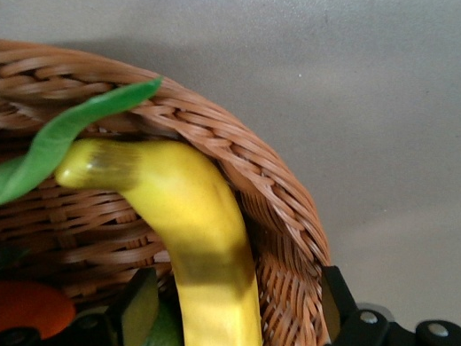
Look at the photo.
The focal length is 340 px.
Q1. If you want to line up with the banana at (185,223), is it a left or a right move? Use a full sentence.
A1. With the gripper as reference, the banana at (185,223) sits to the left.

Q2. Estimate the camera's range to the banana at (185,223). In millimetres, please. Use a full sentence.
A2. Seen from the camera, the banana at (185,223) lies at a depth of 140 millimetres.

Q3. For pointing straight at the banana at (185,223), is the needed shift up or down in the camera frame? Use a full sentence.
A3. In my own camera frame, to point at the banana at (185,223) I have to go up.

